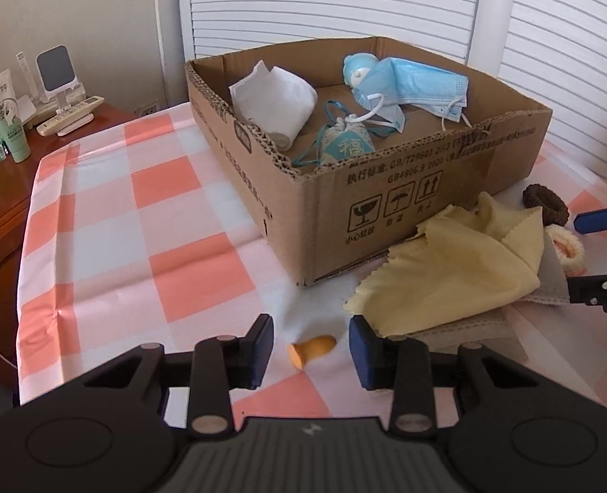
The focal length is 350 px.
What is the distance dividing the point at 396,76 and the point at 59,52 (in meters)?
0.564

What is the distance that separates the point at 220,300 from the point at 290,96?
7.89 inches

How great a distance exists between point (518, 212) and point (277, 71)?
0.808 feet

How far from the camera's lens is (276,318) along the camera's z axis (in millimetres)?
186

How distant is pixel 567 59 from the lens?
0.323 metres

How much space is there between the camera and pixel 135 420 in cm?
5.7

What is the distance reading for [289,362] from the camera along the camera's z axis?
0.168 meters

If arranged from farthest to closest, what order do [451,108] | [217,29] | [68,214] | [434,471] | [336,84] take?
1. [217,29]
2. [336,84]
3. [451,108]
4. [68,214]
5. [434,471]

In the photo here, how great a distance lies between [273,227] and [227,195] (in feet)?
0.273

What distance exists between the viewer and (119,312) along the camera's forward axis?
0.181m

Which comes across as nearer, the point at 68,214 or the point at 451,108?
the point at 68,214

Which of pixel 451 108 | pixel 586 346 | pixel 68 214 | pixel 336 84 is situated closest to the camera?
pixel 586 346

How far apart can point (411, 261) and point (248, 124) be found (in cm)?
11.9

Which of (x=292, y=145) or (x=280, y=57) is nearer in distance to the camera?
(x=292, y=145)

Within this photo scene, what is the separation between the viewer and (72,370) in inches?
5.94

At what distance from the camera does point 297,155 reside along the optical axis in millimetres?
256

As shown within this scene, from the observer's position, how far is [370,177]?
0.160 m

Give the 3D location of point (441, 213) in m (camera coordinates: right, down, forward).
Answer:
(0.091, -0.022, 0.216)

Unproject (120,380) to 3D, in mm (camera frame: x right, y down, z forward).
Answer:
(-50, 36, 79)

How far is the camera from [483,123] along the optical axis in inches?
7.27

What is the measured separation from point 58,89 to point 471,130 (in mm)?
629

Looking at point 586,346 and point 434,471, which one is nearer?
point 434,471

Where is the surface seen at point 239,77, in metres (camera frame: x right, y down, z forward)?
(-0.069, -0.179, 0.333)
